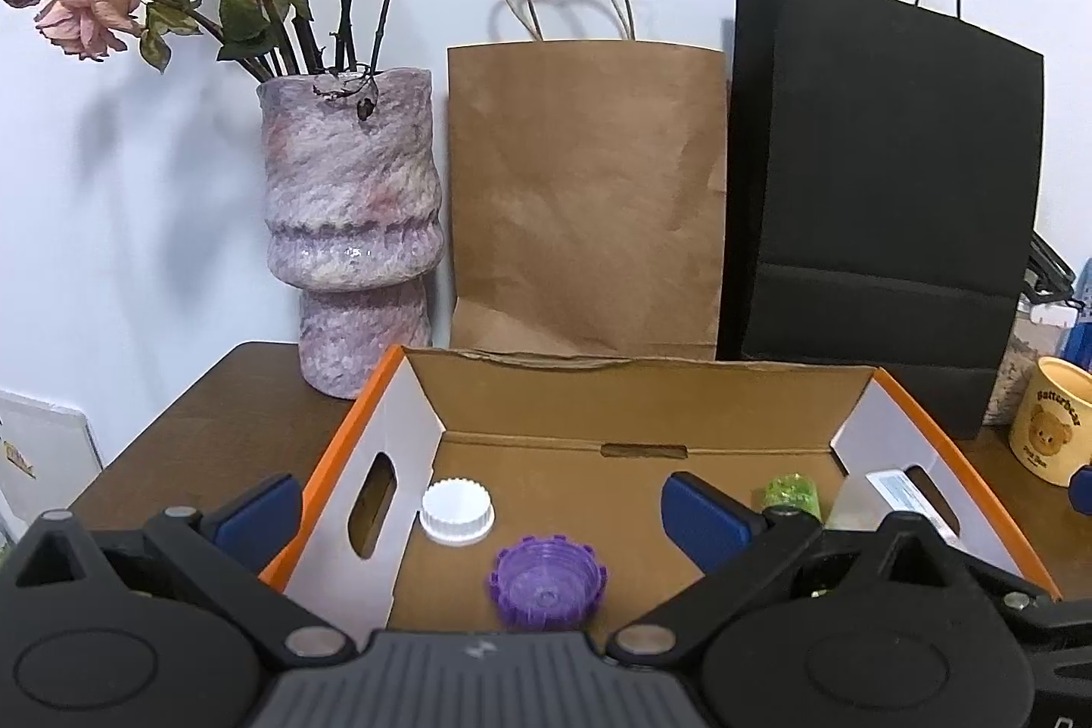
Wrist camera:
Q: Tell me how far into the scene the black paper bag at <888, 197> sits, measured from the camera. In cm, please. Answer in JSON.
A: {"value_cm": 29.8}
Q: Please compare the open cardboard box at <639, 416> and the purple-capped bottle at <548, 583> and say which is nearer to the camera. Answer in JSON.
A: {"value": "purple-capped bottle"}
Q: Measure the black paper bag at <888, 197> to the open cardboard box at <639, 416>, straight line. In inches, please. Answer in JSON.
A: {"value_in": 9.1}
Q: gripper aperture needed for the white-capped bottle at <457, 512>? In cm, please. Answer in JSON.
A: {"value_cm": 4.1}
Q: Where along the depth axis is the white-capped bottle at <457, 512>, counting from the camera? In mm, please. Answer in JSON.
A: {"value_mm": 288}
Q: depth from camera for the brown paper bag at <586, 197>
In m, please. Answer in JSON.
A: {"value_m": 0.379}
